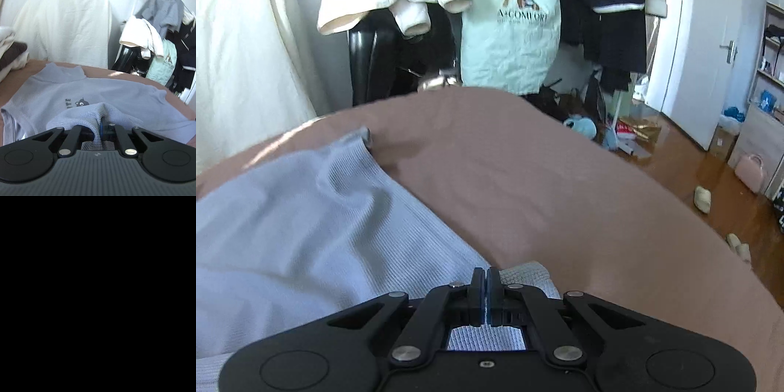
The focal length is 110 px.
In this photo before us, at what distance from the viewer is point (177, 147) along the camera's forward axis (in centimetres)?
5.7

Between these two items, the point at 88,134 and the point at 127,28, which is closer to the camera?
the point at 88,134

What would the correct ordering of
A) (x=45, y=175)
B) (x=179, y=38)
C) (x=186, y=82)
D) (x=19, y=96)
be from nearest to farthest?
(x=45, y=175)
(x=19, y=96)
(x=179, y=38)
(x=186, y=82)

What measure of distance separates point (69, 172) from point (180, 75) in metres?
1.75

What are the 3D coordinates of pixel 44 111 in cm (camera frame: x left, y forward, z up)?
(12.4, 23.9, -3.3)

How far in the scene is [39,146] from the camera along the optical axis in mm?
62

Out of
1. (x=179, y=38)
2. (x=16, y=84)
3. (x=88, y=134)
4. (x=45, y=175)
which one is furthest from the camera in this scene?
(x=179, y=38)

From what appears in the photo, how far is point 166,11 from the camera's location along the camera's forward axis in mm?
757

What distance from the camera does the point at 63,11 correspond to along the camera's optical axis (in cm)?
58.7

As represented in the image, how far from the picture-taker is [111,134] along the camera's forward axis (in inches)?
3.87

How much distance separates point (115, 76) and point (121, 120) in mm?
500

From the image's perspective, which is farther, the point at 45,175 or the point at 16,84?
the point at 16,84

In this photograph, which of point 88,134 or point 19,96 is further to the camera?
point 19,96

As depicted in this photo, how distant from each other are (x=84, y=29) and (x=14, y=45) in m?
0.55

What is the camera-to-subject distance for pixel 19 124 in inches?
7.32

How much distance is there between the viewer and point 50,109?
0.836 feet

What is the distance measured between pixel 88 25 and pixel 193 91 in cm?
303.6

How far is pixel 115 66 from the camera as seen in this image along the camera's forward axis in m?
1.05

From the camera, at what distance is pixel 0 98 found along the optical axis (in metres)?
0.23

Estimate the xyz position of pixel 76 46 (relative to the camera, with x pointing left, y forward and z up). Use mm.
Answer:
(153, 742, 372)

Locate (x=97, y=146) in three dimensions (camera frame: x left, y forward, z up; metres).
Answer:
(0.001, 0.101, -0.047)

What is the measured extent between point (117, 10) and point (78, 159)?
4.358 feet

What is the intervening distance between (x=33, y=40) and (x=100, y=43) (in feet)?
1.66
